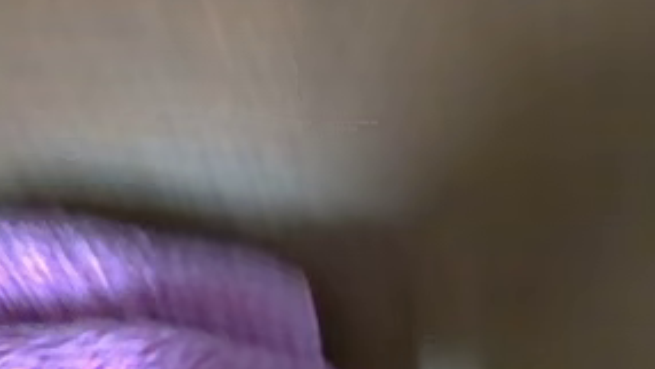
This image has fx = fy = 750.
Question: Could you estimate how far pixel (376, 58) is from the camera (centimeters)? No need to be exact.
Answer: 11 cm

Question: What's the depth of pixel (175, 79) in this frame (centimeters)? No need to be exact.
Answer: 12 cm

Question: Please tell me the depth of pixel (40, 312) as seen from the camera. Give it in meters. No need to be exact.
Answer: 0.12 m

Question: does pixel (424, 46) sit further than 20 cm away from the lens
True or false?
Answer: False

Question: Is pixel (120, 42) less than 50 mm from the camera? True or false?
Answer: False

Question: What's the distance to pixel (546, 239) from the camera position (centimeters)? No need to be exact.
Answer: 11 cm

